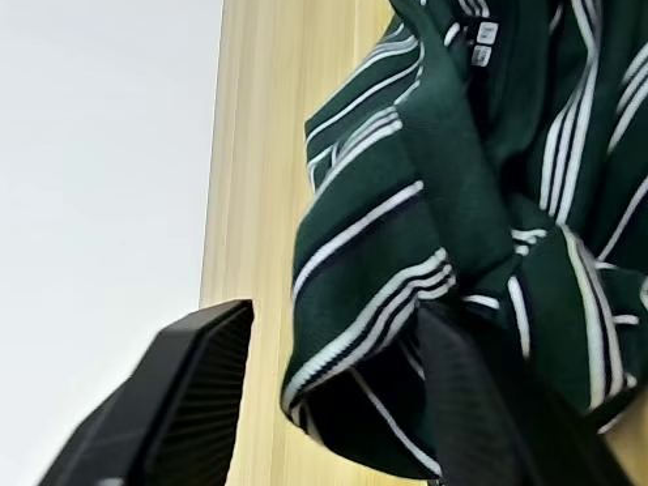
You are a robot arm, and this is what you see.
Is the surface at (614, 380) set back farther from the camera than the surface at (615, 150)? No
Is the surface at (463, 92) set back farther from the camera than the surface at (538, 408)? Yes
Is the surface at (630, 98) set back farther from the camera than the surface at (293, 359)? Yes
If I'm looking through this camera, how far away is the surface at (557, 54) (cm)? Estimated at 13.3 cm.
So how far is the surface at (557, 54) from the surface at (538, 408) (cm)? About 12.2 cm apart.
Kindly provide the distance between the surface at (463, 92) and the surface at (615, 150). [cm] The distance is about 5.3 cm.
